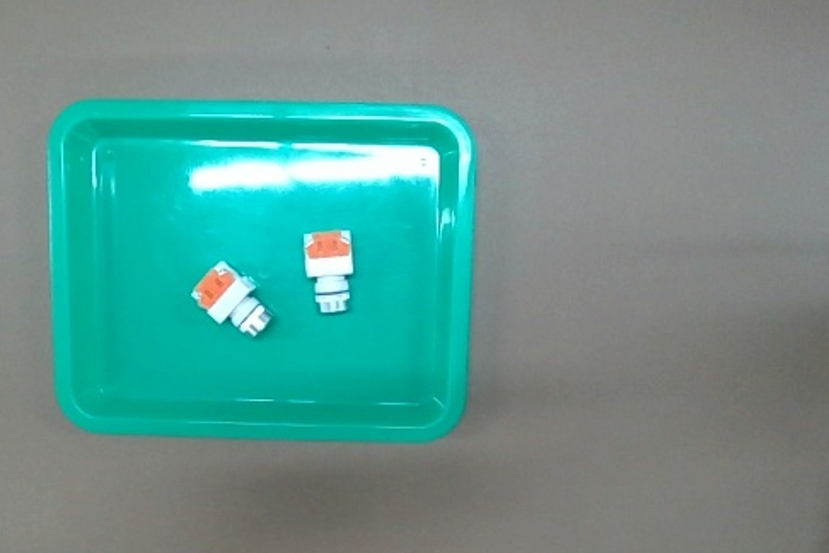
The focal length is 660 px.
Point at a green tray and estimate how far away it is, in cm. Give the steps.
Pixel: (168, 190)
Edges: (52, 266), (472, 274)
Size in pixels = √((472 − 52)² + (274 − 266)²) = 420 px
True size ≈ 33.1 cm
Depth = focal length × true size ÷ size in pixels = 660 × 33.1 ÷ 420 = 52.0 cm
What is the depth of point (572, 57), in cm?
52.0
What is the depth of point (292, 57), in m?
0.52
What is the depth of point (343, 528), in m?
0.57
